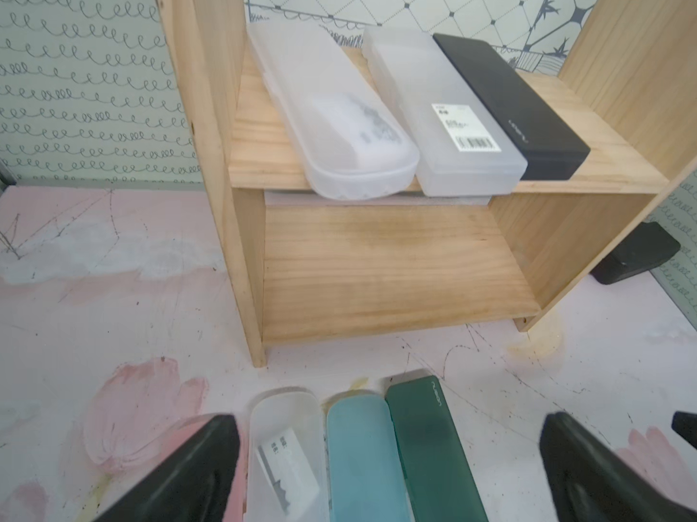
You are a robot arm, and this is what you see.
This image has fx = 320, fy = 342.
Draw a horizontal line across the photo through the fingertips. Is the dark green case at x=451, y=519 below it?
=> Yes.
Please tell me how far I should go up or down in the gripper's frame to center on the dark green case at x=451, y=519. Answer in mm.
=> Down by 284 mm.
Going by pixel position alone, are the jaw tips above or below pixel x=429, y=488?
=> Above.
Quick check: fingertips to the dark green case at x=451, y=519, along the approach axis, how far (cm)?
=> 11.1 cm.
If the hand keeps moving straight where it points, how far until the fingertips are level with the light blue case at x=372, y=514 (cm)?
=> 11.3 cm.
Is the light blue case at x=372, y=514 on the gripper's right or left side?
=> Left.
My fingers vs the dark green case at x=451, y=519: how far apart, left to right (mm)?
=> Right by 62 mm.
